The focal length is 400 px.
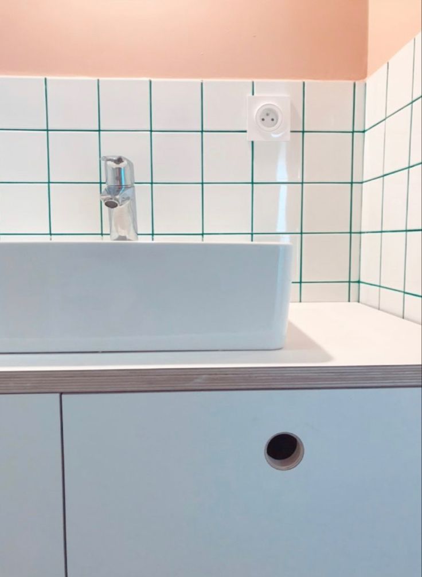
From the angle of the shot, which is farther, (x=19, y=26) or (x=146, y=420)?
(x=19, y=26)

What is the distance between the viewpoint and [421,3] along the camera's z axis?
0.74 meters

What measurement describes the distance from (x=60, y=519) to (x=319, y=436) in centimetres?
38

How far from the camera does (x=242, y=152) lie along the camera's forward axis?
0.98 m

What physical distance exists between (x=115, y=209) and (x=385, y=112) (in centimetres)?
63

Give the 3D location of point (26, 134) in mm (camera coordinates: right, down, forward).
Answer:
(-437, -364, 951)

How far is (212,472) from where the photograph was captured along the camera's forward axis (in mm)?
555

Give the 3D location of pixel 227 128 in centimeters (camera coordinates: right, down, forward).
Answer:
(4, -39, 97)

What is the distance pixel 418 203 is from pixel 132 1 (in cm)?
78

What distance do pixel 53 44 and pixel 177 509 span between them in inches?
39.7

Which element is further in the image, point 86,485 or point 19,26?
point 19,26

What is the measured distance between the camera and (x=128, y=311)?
61 centimetres

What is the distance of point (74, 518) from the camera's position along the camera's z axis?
1.83 feet

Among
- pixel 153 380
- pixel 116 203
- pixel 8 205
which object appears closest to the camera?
pixel 153 380

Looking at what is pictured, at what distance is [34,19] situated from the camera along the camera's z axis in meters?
0.93

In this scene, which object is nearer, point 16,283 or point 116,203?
point 16,283

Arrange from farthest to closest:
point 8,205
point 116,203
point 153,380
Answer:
1. point 8,205
2. point 116,203
3. point 153,380

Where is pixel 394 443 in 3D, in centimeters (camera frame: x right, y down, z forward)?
(25, 21, 55)

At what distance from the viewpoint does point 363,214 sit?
3.32ft

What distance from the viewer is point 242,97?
0.96m

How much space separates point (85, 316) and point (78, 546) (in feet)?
1.06

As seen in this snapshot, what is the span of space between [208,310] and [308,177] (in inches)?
21.5

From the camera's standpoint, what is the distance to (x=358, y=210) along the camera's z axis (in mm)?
1017
